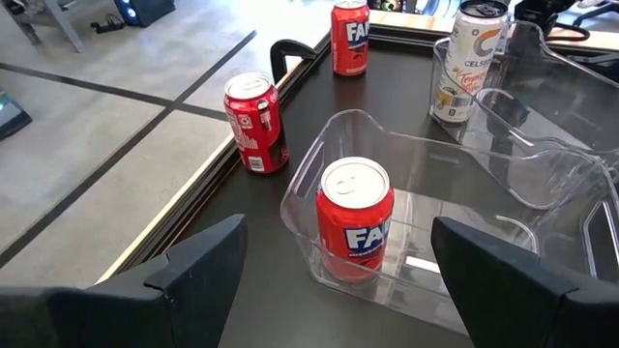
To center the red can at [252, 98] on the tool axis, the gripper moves 78 mm to the left and 18 mm up.
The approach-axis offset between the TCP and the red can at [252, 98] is 264 mm.
